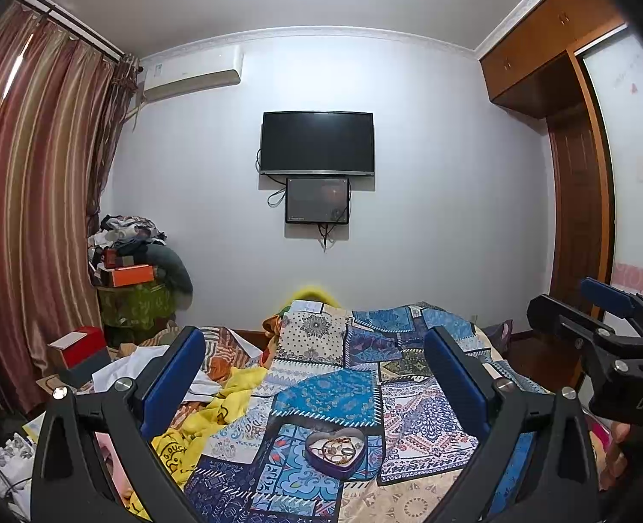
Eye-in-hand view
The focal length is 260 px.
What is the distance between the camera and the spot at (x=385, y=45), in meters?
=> 1.521 m.
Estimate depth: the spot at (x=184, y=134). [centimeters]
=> That's 162.1 cm.
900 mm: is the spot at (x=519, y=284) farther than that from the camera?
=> yes
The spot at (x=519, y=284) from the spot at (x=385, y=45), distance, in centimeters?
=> Approximately 224.3 cm.
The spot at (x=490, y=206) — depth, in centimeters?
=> 167.8 cm from the camera.
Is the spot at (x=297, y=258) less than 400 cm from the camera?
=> yes
